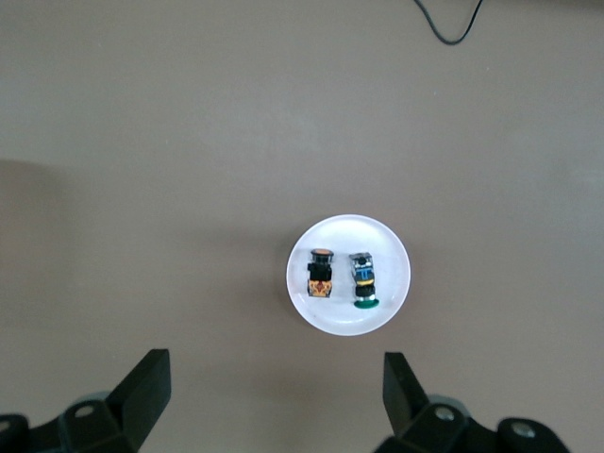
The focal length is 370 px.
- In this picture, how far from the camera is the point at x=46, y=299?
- 564 millimetres.
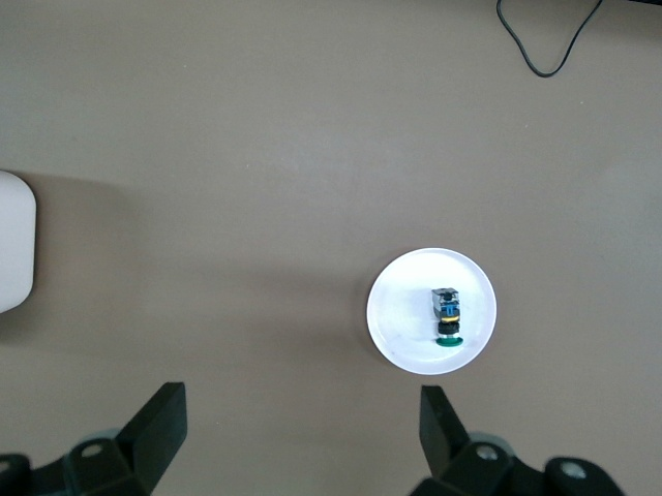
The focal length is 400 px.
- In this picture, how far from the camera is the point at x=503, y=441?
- 607 millimetres.
